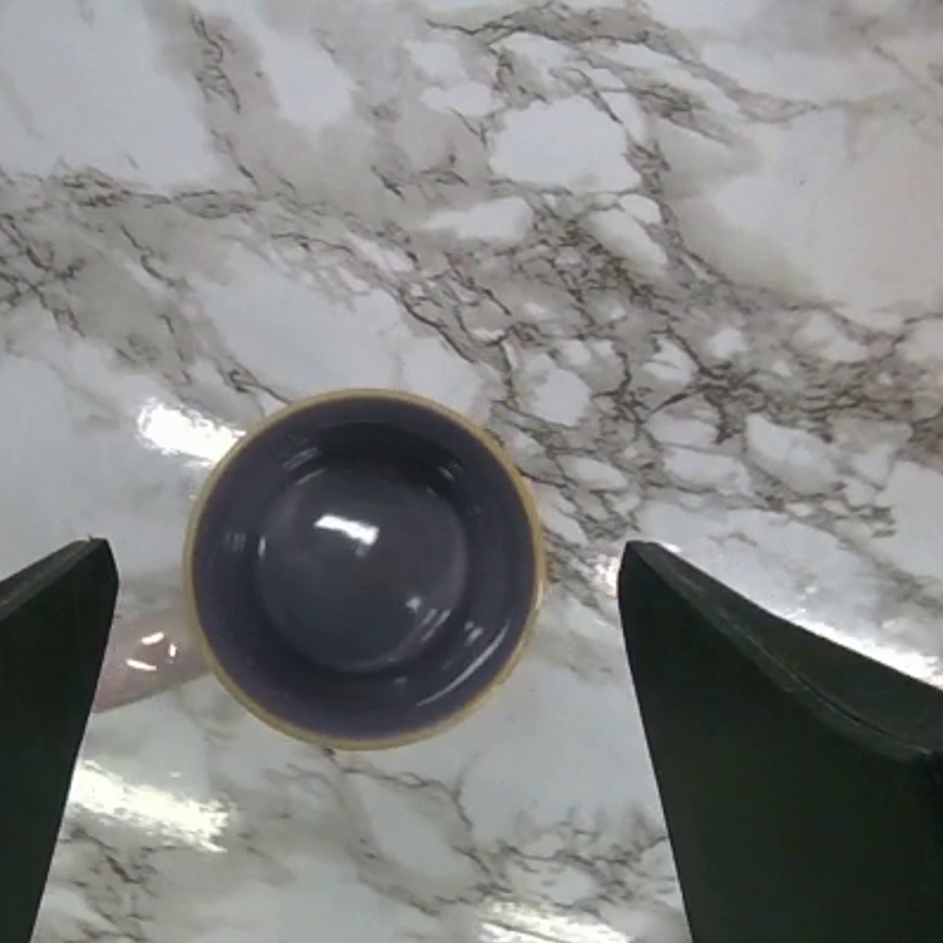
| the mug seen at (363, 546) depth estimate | 0.23 m |
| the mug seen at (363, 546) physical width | 0.08 m |
